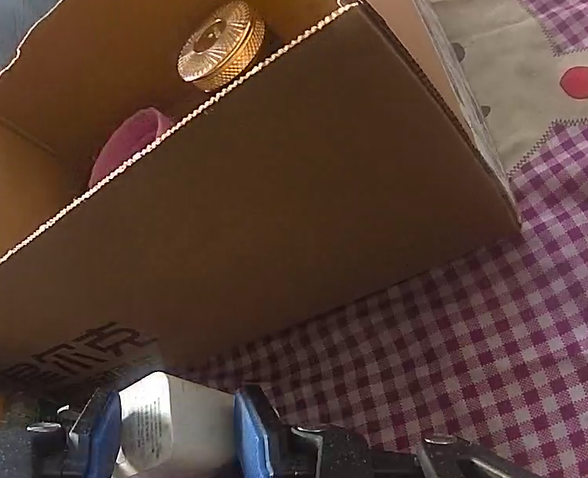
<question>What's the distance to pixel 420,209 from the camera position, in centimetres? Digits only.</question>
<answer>17.6</answer>
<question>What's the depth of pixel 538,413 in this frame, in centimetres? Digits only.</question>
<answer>16.0</answer>
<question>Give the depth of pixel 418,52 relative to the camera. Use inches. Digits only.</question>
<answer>5.7</answer>
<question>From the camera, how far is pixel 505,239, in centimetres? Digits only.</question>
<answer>19.3</answer>
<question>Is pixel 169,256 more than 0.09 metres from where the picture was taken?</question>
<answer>yes</answer>
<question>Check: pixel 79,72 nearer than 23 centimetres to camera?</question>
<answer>no</answer>
